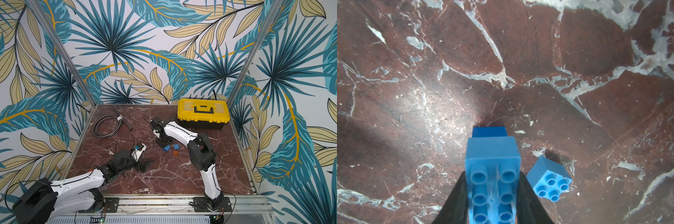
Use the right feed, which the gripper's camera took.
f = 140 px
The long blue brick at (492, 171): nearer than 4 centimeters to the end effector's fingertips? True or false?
true
